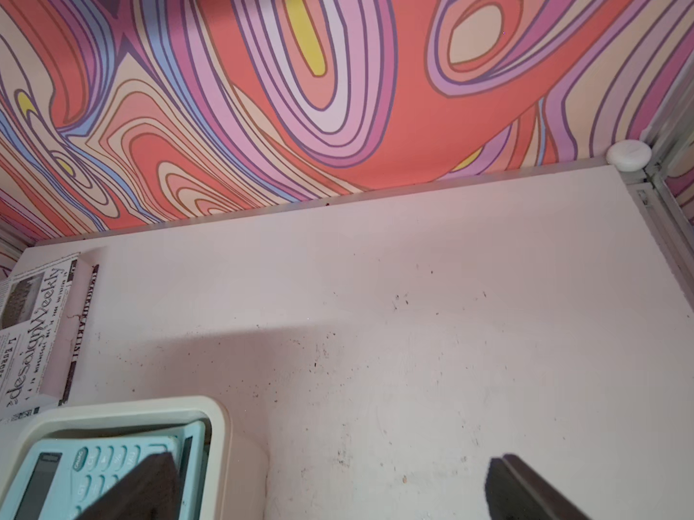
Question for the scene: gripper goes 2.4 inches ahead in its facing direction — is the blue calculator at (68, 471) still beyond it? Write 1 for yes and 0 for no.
1

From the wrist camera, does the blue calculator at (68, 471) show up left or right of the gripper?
left

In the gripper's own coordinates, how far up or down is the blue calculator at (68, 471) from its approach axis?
down: 7.1 inches

